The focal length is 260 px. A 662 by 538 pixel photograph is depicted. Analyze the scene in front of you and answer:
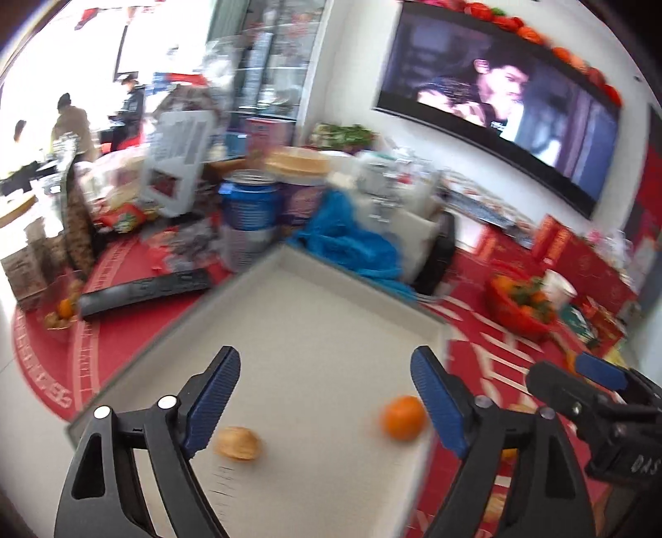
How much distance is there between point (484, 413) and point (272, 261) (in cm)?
25.1

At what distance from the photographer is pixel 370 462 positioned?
0.500 feet

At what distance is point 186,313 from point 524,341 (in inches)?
17.55

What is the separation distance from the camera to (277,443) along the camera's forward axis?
15.2cm

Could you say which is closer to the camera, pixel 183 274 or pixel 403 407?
pixel 403 407

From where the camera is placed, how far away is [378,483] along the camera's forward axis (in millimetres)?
139

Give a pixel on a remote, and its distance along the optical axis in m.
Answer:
(145, 290), 0.211 m

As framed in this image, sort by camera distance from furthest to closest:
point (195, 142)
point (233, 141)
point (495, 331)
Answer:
point (233, 141) > point (495, 331) > point (195, 142)

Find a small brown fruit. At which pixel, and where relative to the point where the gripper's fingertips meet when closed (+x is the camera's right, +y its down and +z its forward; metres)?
(239, 443), offset (-0.051, 0.063, -0.005)

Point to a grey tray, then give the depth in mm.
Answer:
(315, 306), 267 mm

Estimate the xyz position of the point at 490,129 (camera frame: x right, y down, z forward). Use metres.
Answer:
(1.118, -1.031, 1.207)

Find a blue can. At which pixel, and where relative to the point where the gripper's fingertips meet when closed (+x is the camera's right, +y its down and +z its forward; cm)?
[248,215], offset (-7.5, -10.1, 10.9)

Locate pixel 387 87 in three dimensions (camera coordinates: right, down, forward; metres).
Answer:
(0.449, -1.389, 1.380)

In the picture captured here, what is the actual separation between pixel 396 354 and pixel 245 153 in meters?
0.312

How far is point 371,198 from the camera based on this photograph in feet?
0.976

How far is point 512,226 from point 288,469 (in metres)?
1.692

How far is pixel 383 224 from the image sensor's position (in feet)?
0.999

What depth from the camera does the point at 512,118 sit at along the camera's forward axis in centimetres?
107.3

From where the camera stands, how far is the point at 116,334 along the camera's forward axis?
0.182m

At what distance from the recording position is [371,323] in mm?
266

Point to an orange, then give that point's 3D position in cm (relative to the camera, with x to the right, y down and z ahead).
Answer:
[402,417], at (5.6, 9.6, 15.7)

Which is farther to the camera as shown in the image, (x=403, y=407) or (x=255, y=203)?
(x=255, y=203)
